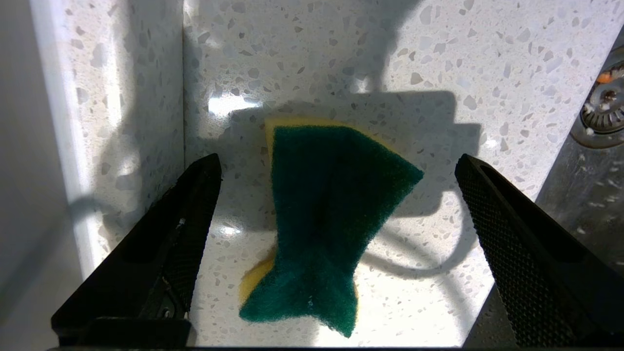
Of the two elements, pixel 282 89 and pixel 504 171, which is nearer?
pixel 282 89

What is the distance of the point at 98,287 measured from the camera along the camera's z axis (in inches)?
2.61

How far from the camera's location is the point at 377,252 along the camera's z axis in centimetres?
15.4

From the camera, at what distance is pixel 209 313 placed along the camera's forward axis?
0.509 feet

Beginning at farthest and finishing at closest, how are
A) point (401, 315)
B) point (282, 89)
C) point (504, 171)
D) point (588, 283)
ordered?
point (401, 315) > point (504, 171) > point (282, 89) > point (588, 283)

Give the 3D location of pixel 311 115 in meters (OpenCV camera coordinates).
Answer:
(0.000, -0.024, 0.117)

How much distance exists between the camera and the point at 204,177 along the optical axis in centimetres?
10.4

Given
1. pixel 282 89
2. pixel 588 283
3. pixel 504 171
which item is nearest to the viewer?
pixel 588 283

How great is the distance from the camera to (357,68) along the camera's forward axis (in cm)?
10.9

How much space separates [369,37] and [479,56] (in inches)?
1.74

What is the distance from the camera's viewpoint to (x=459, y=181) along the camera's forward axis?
0.411 ft

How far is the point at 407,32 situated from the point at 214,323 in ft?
0.51

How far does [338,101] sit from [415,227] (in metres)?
0.07

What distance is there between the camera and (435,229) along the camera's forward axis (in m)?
0.15

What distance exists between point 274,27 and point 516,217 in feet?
0.31

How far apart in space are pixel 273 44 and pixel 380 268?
0.378 feet

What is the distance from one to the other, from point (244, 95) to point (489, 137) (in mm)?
100

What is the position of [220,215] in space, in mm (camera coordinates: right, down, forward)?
(-39, 15, 135)

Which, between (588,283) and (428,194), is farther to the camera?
(428,194)

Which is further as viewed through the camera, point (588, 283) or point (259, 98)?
point (259, 98)

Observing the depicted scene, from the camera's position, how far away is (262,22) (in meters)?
0.10

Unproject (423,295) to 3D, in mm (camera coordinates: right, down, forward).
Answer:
(60, 62, 170)

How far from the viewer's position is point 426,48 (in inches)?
4.36
